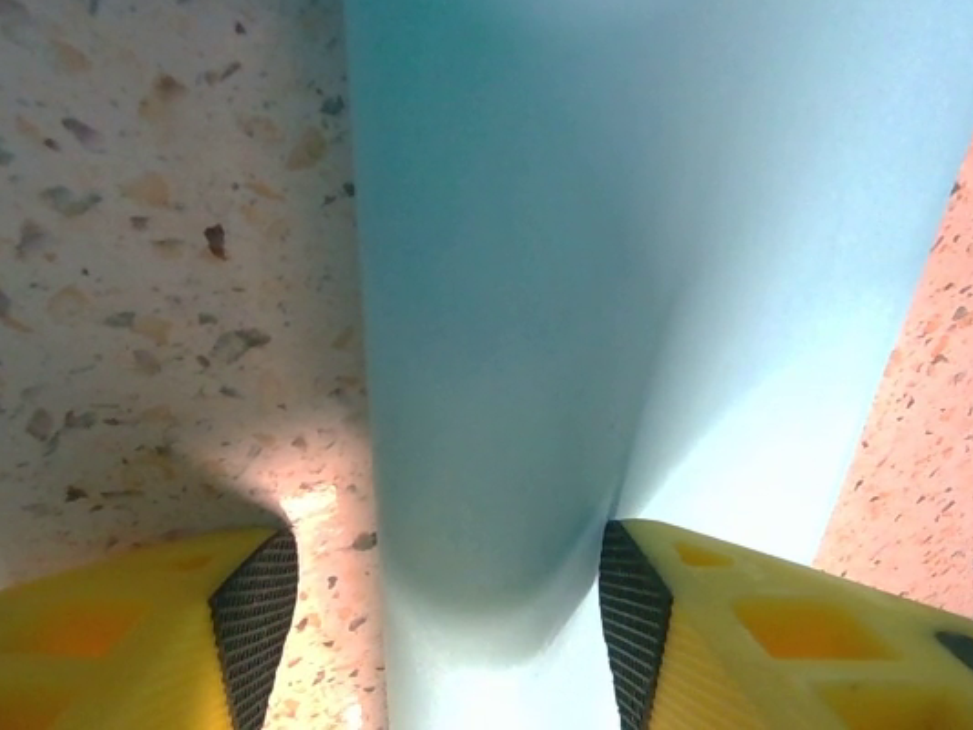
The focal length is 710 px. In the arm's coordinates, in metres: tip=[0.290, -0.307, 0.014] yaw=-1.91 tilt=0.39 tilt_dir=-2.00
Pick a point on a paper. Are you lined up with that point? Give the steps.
Paper: at (577, 183)
Going straight down, the gripper lands at: (435, 541)
Error right in the image: about 0.016 m
Error up in the image: about 0.048 m
Image right, in the arm's axes = (cos(yaw), sin(yaw)) = (cos(-1.91), sin(-1.91)) = (-0.333, -0.943)
Image up, in the arm's axes = (-sin(yaw), cos(yaw)) = (0.943, -0.333)
Move = error right * image right + error up * image up = 0.016 * (-0.333, -0.943) + 0.048 * (0.943, -0.333) = (0.040, -0.031) m
New position = tip + move = (0.290, -0.307) + (0.040, -0.031) = (0.330, -0.338) m
Distance to move = sqrt(0.040^2 + (-0.031)^2) = 0.051 m
Lined up (within 0.02 m)? 0.051 >= 0.02, so no
